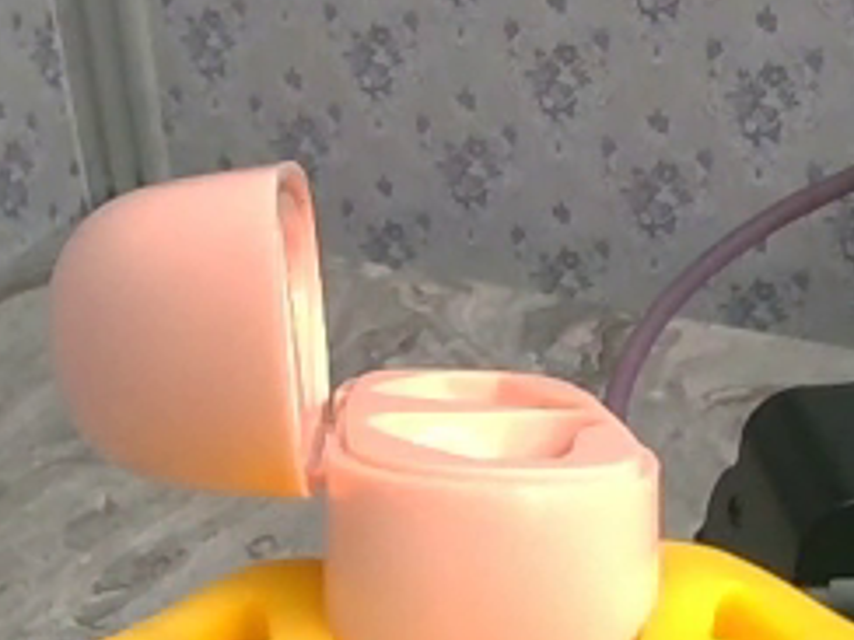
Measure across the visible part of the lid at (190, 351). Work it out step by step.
True size ≈ 1.9 cm
Endpoints: (177, 183), (201, 486)
Size in the image = √((201 - 177)² + (486 - 183)²) = 304 px
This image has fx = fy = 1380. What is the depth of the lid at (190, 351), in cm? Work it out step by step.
Depth = focal length × true size / size in the image = 1380 × 1.9 / 304 = 8.6 cm
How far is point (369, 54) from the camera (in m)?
0.825
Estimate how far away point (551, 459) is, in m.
0.078
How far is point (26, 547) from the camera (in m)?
0.583
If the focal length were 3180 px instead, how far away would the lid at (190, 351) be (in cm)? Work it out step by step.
Depth = focal length × true size / size in the image = 3180 × 1.9 / 304 = 19.9 cm
